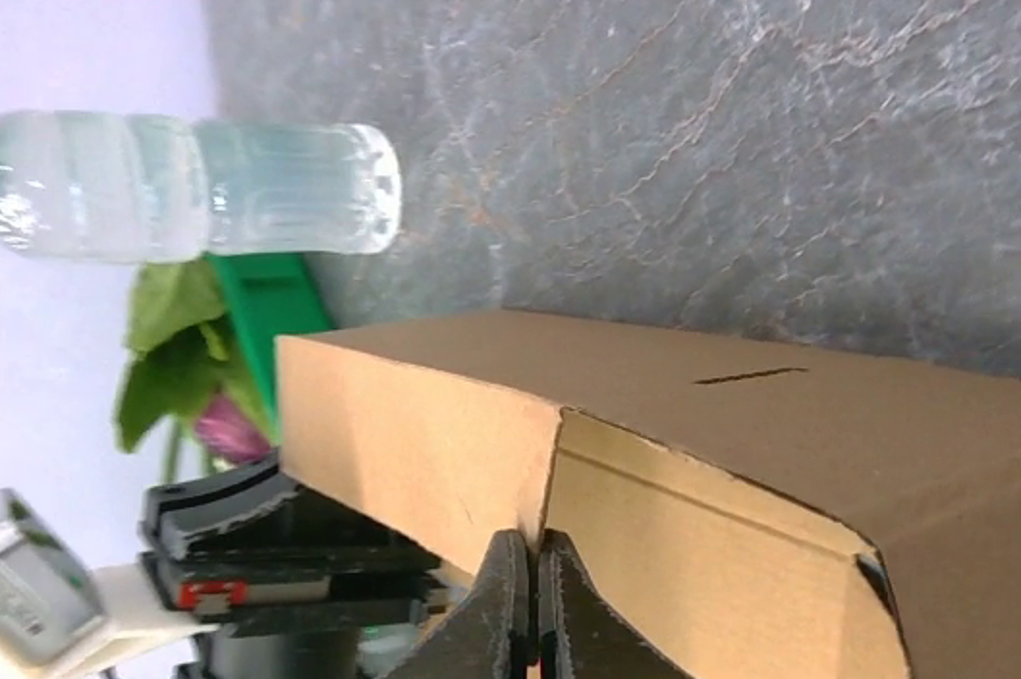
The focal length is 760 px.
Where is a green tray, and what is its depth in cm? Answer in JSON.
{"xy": [271, 294], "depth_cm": 48.6}
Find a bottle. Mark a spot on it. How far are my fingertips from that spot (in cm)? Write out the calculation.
Where the fingertips would meet: at (533, 547), depth ≈ 14.9 cm
Bottle: at (112, 188), depth ≈ 30.4 cm
Forward = object depth - fingertip depth = 30.4 - 14.9 = 15.5 cm
Right of the fingertips ≈ -17.3 cm
Down from the fingertips ≈ -12.7 cm
Straight-line distance = √(forward² + right² + down²) = √(15.5² + (-17.3)² + (-12.7)²) = 26.5 cm
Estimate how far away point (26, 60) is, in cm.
64.5
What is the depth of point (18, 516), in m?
0.220
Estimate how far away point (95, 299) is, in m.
0.701
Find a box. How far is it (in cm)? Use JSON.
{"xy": [958, 502], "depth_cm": 9.6}
